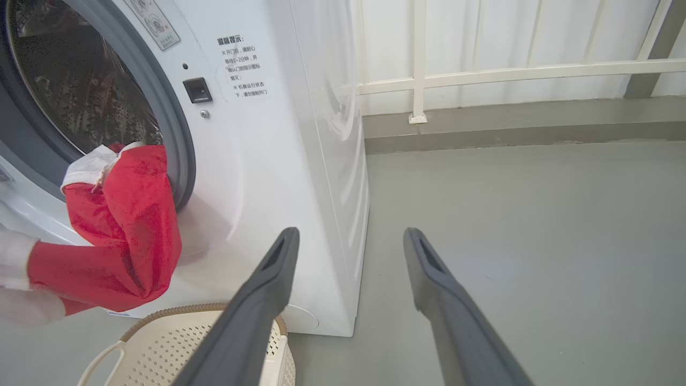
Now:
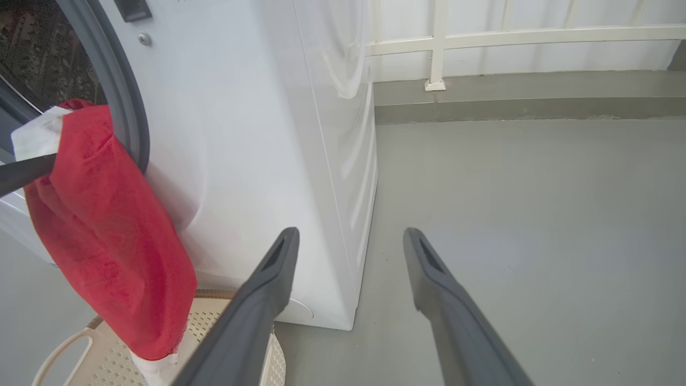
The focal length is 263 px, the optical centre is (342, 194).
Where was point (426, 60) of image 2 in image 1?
[409, 97]
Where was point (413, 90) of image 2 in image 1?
[398, 123]
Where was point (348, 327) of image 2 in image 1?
[350, 334]
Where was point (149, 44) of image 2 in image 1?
[207, 117]
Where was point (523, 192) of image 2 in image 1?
[499, 211]
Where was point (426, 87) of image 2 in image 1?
[410, 120]
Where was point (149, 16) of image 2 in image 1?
[210, 100]
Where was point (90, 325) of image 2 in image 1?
[122, 338]
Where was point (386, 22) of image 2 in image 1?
[373, 65]
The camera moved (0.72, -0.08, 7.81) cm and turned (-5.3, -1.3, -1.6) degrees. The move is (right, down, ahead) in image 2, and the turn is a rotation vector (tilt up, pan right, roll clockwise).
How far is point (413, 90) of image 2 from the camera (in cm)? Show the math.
In image 1: (398, 123)
Lens distortion: small
With the camera's turn undone = (398, 123) rotated by (5.3, 1.3, 1.6) degrees = (408, 97)
Parallax in y = 97 - 90 = 7 px, too small to triangulate
Estimated depth ≈ 91.3 cm
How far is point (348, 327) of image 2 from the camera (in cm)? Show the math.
In image 1: (350, 334)
Lens distortion: small
With the camera's turn undone = (350, 334) rotated by (5.3, 1.3, 1.6) degrees = (352, 304)
Parallax in y = 304 - 327 = -23 px
Pixels from centre = 304 - 194 = 110 px
Depth = (focal length * move down - pixels from centre * move ahead) / parallax = (263 * (-0.08) - 110 * 7.81) / (-23) = (-21.04 - 859.1) / (-23) = -880.14 / (-23) = 38.3 cm
